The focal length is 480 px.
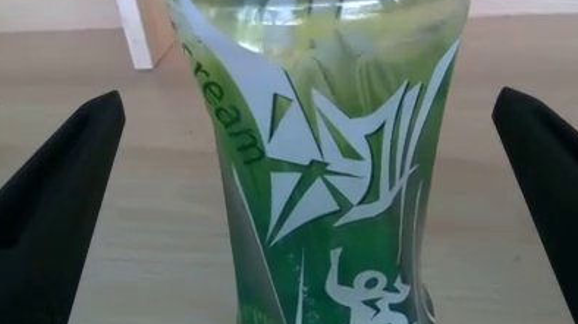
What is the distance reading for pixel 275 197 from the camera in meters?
0.096

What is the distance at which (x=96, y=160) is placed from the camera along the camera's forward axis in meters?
0.100

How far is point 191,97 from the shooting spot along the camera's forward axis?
0.365 m

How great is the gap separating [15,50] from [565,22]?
20.59 inches

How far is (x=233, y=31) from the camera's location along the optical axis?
7.2cm

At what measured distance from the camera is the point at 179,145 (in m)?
0.316

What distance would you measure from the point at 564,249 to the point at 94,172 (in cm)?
9.3

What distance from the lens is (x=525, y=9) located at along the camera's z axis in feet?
1.370

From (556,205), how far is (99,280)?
20.2 cm

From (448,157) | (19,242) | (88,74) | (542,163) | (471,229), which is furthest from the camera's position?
(88,74)

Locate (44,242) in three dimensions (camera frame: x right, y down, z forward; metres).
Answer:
(-0.040, 0.013, 0.079)

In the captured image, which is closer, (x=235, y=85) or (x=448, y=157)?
(x=235, y=85)

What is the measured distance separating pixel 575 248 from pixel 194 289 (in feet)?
0.552

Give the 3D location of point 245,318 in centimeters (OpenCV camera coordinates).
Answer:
(-1.3, 4.7, 15.0)

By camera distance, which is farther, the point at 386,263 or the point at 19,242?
the point at 386,263

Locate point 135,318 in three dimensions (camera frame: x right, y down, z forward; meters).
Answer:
(-0.066, 0.068, 0.213)

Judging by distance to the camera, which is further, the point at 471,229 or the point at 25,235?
the point at 471,229

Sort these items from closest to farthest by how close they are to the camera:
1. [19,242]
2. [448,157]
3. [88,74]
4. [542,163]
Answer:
1. [19,242]
2. [542,163]
3. [448,157]
4. [88,74]

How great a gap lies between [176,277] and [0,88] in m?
0.302

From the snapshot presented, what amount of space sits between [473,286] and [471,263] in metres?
0.013

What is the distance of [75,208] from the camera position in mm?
91

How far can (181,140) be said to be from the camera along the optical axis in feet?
1.051

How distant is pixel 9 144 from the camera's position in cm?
34.0
